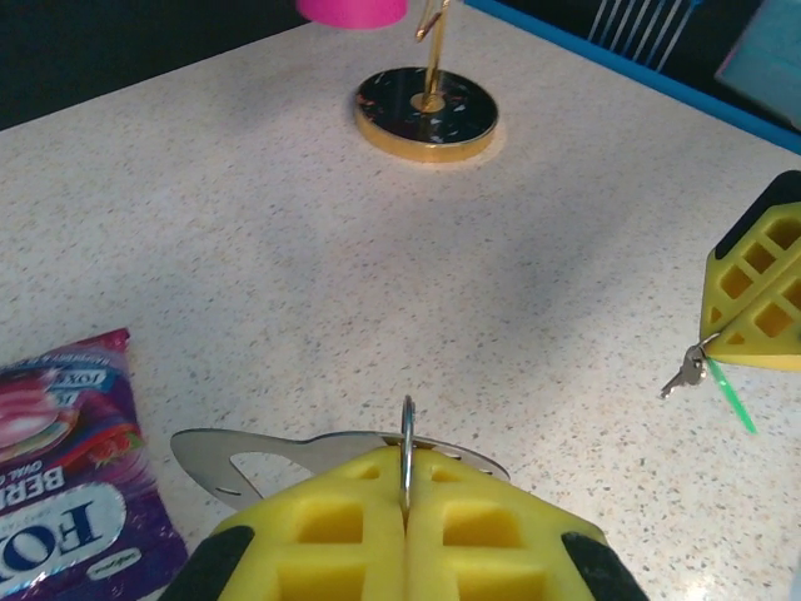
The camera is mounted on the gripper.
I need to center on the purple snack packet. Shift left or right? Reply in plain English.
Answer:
Looks like left.
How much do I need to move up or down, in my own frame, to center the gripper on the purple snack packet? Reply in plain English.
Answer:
141 millimetres down.
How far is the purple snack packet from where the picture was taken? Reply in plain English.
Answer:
The purple snack packet sits about 242 millimetres away.
